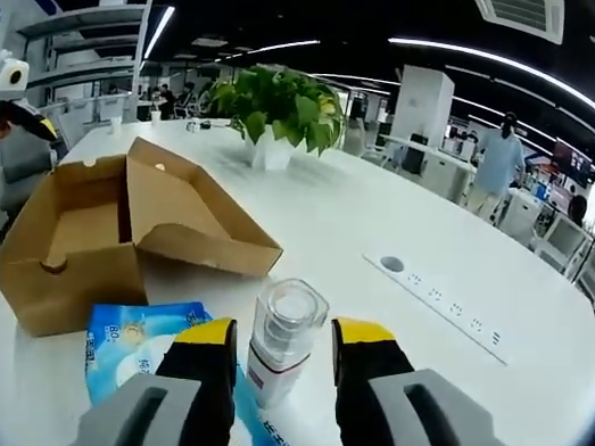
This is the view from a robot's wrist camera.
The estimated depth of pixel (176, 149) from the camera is 72.0 centimetres.
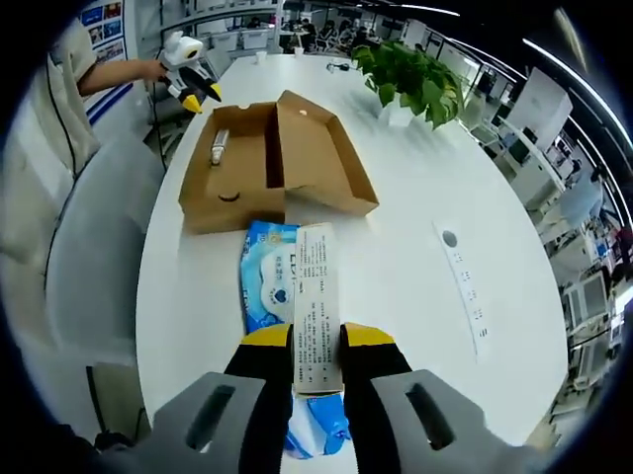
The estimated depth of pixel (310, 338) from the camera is 10.6 centimetres.
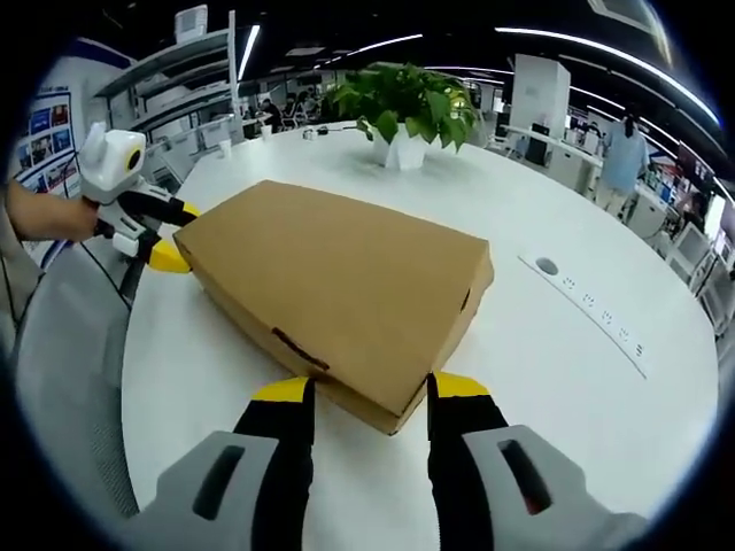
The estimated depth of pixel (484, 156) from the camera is 75.5 centimetres.
